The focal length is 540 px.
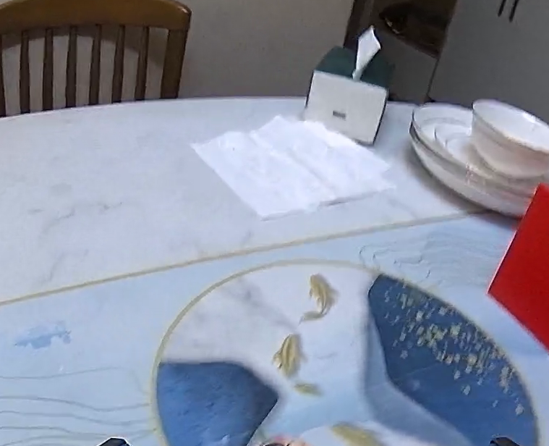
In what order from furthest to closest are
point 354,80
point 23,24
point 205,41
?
point 205,41
point 23,24
point 354,80

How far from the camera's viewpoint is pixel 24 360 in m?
0.29

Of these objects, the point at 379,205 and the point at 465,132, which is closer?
the point at 379,205

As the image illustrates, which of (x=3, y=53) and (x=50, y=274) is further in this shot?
(x=3, y=53)

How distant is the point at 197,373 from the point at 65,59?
1036 millimetres

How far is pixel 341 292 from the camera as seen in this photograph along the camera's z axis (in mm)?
393

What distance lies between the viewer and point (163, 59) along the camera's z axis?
1.17 metres

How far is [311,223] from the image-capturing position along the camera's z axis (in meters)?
0.46

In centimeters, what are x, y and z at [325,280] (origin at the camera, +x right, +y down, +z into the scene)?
(3.8, 4.3, 40.1)

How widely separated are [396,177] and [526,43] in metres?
2.06

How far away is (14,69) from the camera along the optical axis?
1.08 meters

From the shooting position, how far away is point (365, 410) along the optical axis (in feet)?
1.00

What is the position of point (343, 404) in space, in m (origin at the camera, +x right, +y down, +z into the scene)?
(0.041, 0.106, 0.305)

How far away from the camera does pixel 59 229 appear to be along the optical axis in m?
0.40

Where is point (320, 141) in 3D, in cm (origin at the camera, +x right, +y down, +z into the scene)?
(4.9, -9.0, 59.5)

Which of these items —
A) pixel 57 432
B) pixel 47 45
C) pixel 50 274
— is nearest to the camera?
pixel 57 432

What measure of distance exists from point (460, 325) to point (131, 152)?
344 millimetres

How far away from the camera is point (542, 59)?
2.13 m

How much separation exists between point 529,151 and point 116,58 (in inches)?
37.37

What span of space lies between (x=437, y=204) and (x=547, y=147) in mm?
152

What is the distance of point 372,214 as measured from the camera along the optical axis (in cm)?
49.4

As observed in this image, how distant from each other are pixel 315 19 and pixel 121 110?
0.93 m
